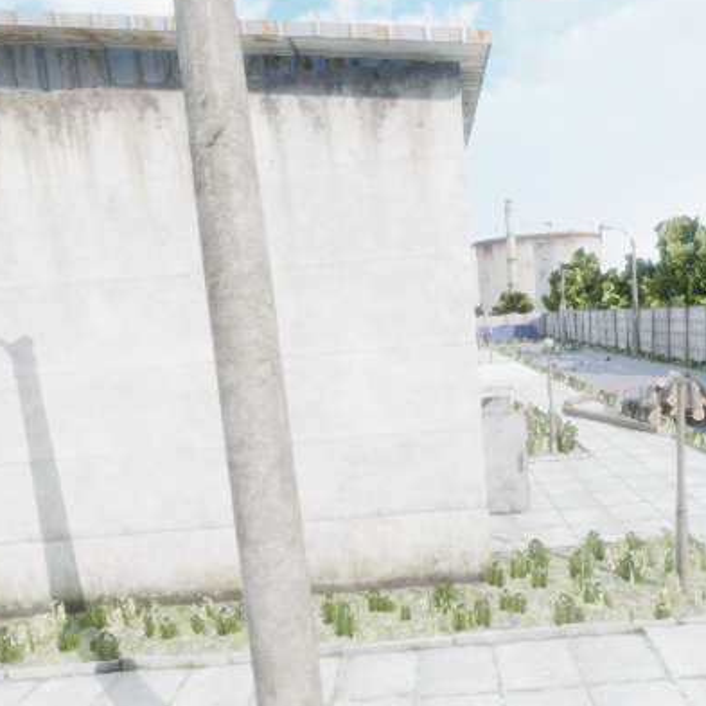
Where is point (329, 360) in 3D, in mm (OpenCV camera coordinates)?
(-309, 145, 9081)

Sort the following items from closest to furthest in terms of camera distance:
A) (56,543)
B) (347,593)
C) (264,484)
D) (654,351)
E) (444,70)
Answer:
(264,484) → (444,70) → (347,593) → (56,543) → (654,351)

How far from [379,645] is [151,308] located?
6.00m

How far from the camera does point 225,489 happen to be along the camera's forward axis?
9.43 meters

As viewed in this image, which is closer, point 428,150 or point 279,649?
point 279,649

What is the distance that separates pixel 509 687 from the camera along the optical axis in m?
6.27

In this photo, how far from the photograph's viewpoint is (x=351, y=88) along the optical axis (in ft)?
28.9

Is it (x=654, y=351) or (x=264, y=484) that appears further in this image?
(x=654, y=351)

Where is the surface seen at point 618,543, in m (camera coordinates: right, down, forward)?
(4.90, 3.51, 9.74)

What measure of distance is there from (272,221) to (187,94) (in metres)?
5.63

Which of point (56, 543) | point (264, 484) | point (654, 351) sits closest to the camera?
point (264, 484)

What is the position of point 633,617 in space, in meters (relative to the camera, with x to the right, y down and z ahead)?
(3.76, 3.55, 6.99)

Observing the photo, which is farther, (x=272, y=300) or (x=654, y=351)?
(x=654, y=351)

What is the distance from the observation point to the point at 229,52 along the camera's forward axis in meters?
3.45

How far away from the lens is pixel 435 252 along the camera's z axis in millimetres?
8773

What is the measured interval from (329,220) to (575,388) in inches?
914

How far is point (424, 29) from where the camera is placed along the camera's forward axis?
8.04 m

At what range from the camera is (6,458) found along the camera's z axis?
9850 millimetres

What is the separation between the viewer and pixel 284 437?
11.7ft

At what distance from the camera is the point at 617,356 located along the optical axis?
44.6 metres

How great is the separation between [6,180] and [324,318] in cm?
503

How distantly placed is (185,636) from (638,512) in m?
8.81

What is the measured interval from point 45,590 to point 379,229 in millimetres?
7974
